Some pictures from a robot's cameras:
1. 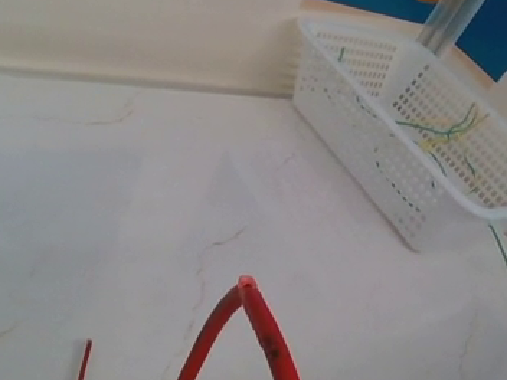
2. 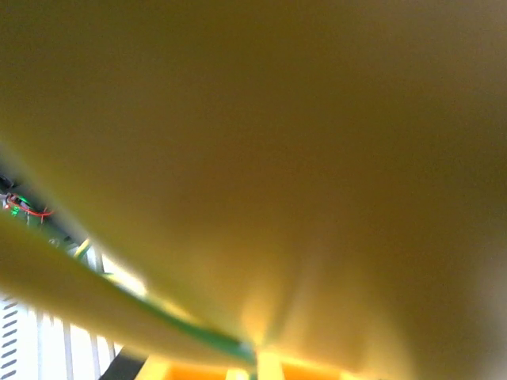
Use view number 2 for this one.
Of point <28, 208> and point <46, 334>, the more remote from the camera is point <28, 208>.
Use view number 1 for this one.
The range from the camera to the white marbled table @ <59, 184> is 18.8 inches.
